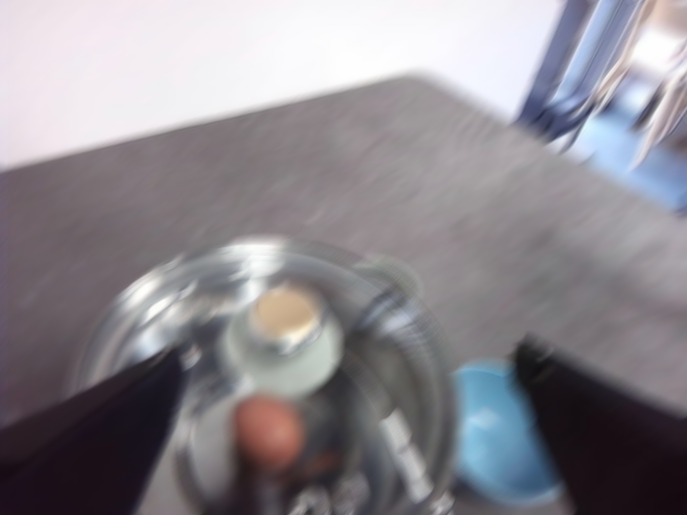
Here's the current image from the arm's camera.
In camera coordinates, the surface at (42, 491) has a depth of 79 mm.
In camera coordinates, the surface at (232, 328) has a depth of 301 mm.
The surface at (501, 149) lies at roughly 880 mm from the camera.
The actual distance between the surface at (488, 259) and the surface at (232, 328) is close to 440 mm.
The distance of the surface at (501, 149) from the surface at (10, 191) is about 751 mm.
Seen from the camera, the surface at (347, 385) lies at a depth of 433 mm.
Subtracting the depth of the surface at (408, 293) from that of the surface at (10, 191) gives 166 mm.
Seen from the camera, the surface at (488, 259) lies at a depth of 655 mm.
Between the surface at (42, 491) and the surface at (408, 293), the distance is 364 mm.
